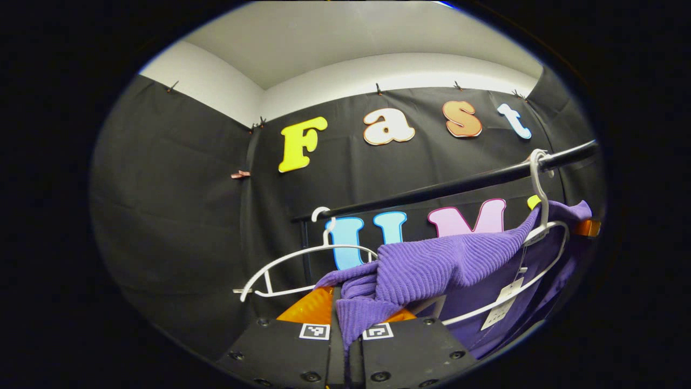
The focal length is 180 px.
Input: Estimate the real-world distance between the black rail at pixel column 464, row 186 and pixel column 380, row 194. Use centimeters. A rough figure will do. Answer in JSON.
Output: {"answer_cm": 51}
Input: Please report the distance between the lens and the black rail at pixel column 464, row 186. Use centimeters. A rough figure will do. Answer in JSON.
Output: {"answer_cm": 16}
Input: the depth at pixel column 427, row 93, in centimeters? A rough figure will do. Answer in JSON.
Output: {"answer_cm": 70}
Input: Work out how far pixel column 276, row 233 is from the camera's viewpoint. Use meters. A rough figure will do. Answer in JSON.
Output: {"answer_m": 0.78}
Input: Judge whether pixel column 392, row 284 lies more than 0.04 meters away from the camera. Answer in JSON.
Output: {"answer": true}
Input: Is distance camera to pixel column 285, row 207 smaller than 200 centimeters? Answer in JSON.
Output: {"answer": true}
